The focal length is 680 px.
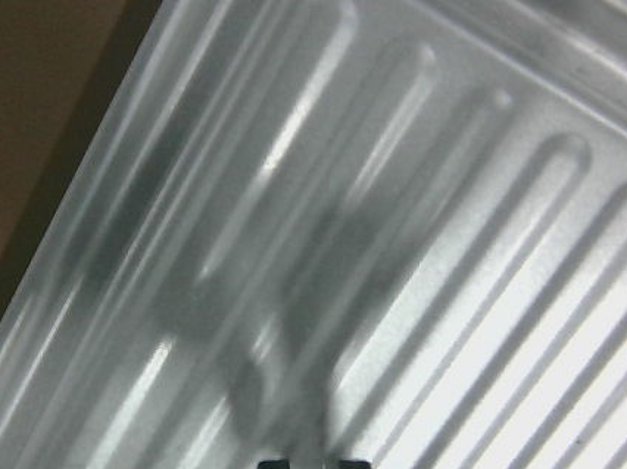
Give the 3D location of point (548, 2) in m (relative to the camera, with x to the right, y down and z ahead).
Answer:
(0.049, -0.049, 0.150)

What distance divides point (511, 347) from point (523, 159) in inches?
1.78

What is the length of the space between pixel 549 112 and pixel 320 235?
5.7 cm

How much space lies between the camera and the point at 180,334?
163 millimetres

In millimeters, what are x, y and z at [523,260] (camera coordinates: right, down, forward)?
(49, 6, 163)

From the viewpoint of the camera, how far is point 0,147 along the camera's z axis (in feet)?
0.501

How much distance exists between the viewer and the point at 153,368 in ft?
0.539

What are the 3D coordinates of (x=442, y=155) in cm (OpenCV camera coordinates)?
(2.9, -1.8, 15.7)

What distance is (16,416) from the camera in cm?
16.5

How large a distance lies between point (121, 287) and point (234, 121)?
0.047m

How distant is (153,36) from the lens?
14.2cm

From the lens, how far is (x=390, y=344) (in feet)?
0.544

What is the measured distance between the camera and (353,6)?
0.149m

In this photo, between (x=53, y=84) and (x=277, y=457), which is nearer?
(x=53, y=84)

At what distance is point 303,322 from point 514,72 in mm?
73

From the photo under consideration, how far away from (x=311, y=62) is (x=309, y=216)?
0.034m

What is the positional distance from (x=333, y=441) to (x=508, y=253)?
63 millimetres

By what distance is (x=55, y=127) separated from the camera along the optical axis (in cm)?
15.2

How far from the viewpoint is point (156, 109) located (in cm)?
14.9

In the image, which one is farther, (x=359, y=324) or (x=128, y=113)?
(x=359, y=324)
